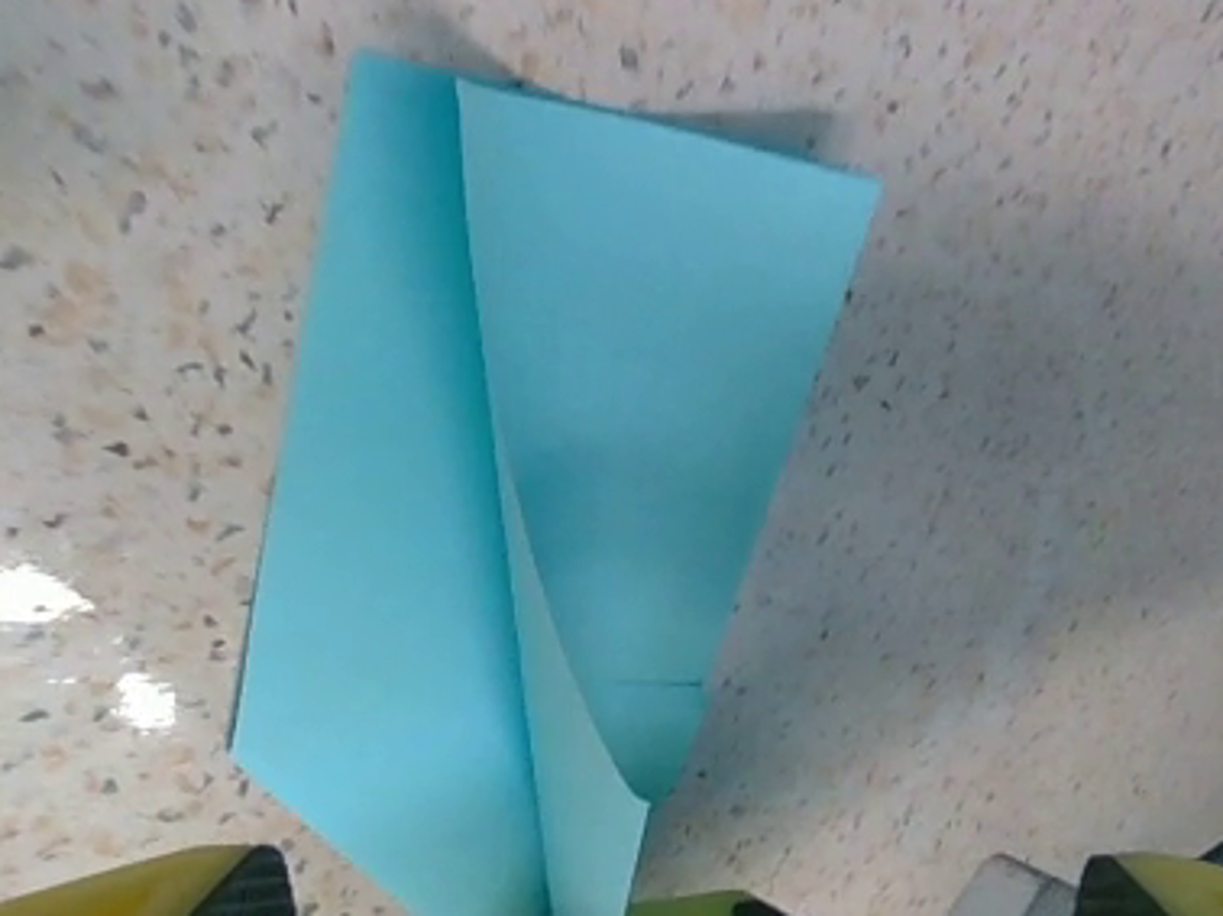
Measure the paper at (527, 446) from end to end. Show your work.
Actual span: about 13.6 cm
Edges: (402, 900), (620, 114)
Span in pixels = sqrt((620 - 402)^2 + (900 - 114)^2) = 816 px
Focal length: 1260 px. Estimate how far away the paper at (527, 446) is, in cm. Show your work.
Distance = focal length * actual span / span in pixels = 1260 * 13.6 / 816 = 21.0 cm
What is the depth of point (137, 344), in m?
0.15
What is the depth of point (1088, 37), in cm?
26.1
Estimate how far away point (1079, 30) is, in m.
0.26
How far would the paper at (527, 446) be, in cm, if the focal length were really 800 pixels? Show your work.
Distance = focal length * actual span / span in pixels = 800 * 13.6 / 816 = 13.3 cm
